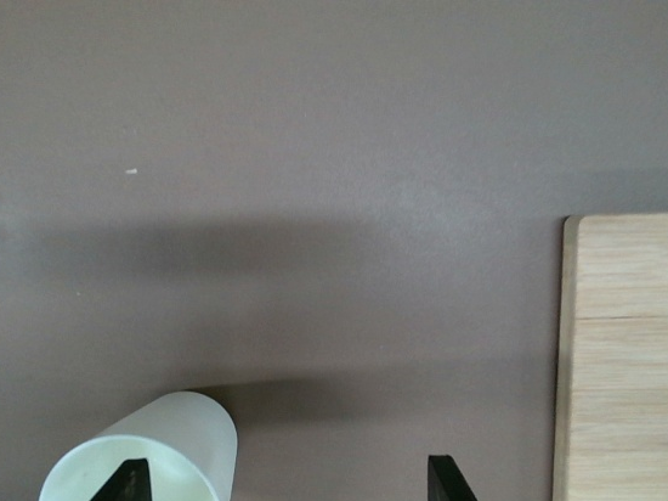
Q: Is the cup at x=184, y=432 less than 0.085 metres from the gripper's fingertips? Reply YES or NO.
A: YES
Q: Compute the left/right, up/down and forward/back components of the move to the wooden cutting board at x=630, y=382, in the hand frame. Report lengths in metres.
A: The wooden cutting board is 0.171 metres right, 0.006 metres up and 0.075 metres forward.
